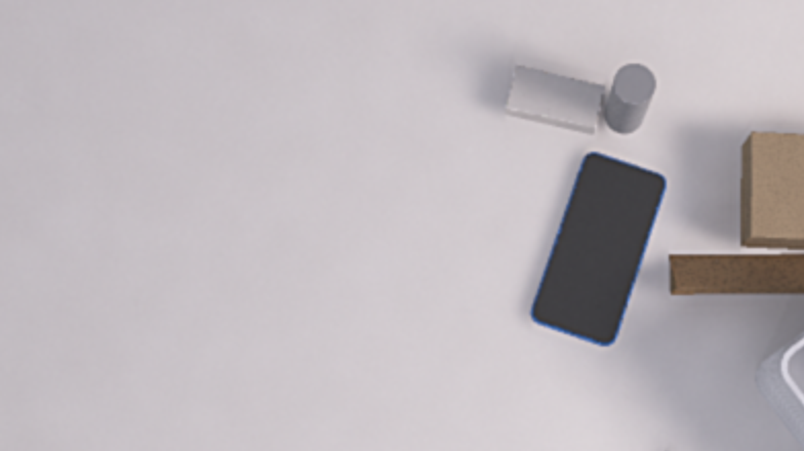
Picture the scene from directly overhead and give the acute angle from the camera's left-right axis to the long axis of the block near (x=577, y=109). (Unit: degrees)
14
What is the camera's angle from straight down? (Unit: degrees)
12
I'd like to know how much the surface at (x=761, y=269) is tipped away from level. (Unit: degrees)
50
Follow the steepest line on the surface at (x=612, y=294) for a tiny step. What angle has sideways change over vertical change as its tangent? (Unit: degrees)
90
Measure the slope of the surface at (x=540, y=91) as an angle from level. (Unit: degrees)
0
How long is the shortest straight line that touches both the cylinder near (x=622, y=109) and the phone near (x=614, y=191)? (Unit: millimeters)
23
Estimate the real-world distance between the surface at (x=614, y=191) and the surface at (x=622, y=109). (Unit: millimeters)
80
